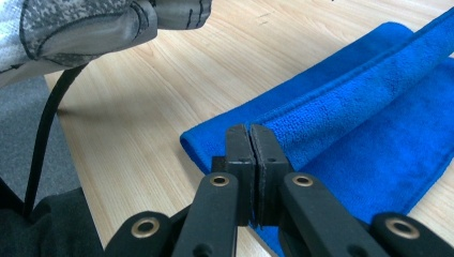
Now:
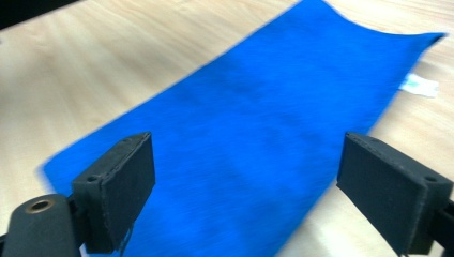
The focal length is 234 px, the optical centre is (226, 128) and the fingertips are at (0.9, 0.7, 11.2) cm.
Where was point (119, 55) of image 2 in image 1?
[215, 58]
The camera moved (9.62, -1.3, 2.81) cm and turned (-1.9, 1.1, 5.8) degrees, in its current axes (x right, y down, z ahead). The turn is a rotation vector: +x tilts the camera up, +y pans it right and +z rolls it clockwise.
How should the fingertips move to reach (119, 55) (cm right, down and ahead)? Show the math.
In image 1: (215, 58)
Lens distortion: small
Without the rotation = (215, 58) rotated by (1.9, -1.1, -5.8) degrees = (203, 51)
Shift in x = 203 - 119 = 84 px
Pixels from centre = 203 - 226 = -23 px
Depth = (focal length * move right - pixels from centre * move ahead) / shift = (234 * 9.62 - (-23) * 2.81) / 84 = (2251.08 - (-64.63)) / 84 = 2315.71 / 84 = 27.6 cm
Right of the camera ~ -12.7 cm
Down from the camera ~ -8.7 cm
From the fingertips = (right, down, depth) - fingertips = (-12.7, -8.7, 27.6) - (0.9, 0.7, 11.2) = (-13.6, -9.4, 16.4) cm
Would closing now pinch that exact spot? no
